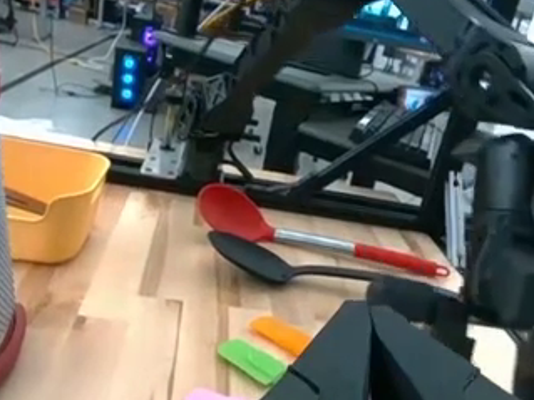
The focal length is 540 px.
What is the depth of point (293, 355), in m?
0.40
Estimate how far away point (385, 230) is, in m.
0.66
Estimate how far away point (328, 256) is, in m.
0.55
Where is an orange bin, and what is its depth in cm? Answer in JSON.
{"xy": [54, 174], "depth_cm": 48.9}
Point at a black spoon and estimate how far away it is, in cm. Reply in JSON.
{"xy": [258, 261], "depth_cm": 48.8}
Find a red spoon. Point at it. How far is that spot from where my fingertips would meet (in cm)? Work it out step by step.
Where the fingertips would meet: pixel (368, 326), depth ~ 11.0 cm
Red spoon: pixel (230, 211), depth ~ 54.0 cm
Forward = object depth - fingertip depth = 54.0 - 11.0 = 43.0 cm
Right of the fingertips ~ -9.7 cm
Down from the fingertips ~ -3.9 cm
Straight-line distance = sqrt(forward**2 + right**2 + down**2) = sqrt(43.0**2 + (-9.7)**2 + (-3.9)**2) = 44.3 cm
